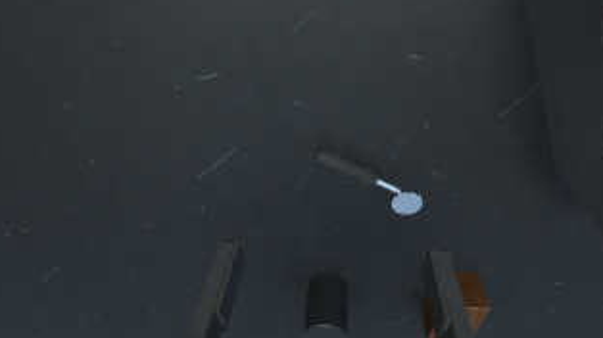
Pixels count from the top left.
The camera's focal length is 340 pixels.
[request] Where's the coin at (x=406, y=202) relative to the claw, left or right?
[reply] For the coin at (x=406, y=202), it's right.
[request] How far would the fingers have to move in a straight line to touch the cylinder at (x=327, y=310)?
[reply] Looks like 12.9 centimetres.
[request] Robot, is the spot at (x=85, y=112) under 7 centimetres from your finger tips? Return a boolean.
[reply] False
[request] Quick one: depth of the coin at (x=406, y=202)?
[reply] I'd say 21.0 centimetres.
